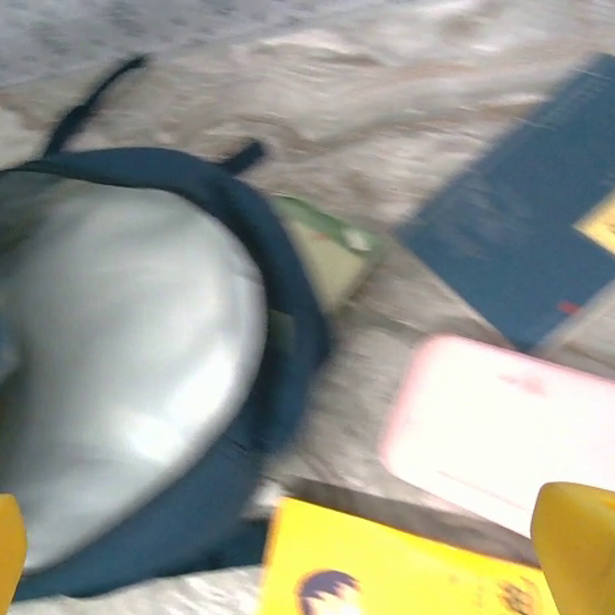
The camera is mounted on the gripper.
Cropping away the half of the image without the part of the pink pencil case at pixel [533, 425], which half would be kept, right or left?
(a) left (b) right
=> b
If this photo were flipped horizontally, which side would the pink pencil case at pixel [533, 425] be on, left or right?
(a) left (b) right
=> a
